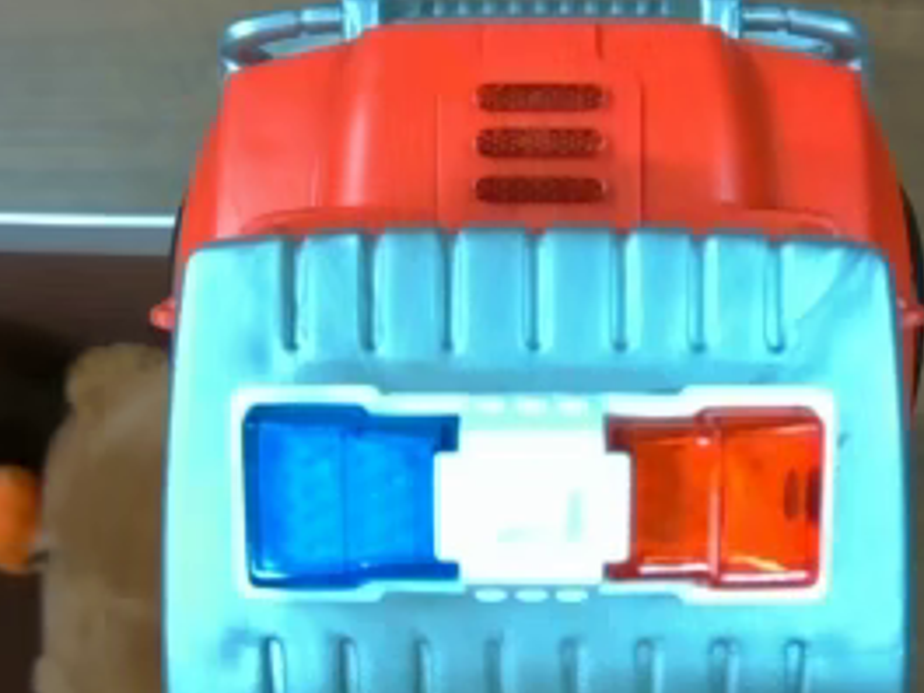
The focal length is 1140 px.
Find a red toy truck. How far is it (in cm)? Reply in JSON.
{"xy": [547, 306], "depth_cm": 6.7}
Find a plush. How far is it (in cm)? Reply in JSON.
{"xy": [99, 677], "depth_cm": 18.6}
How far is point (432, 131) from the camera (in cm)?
7.1
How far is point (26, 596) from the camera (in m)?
0.264
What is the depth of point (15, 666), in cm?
26.3
